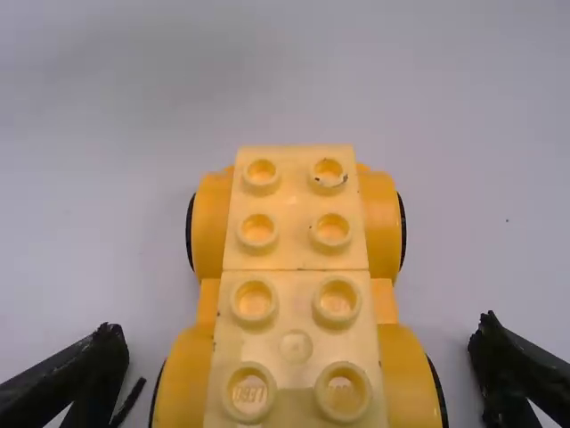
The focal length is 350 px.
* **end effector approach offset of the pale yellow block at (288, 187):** 1 centimeter
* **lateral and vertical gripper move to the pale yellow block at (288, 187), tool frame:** 0.002 m to the left, 0.041 m up
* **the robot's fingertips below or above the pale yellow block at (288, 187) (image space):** below
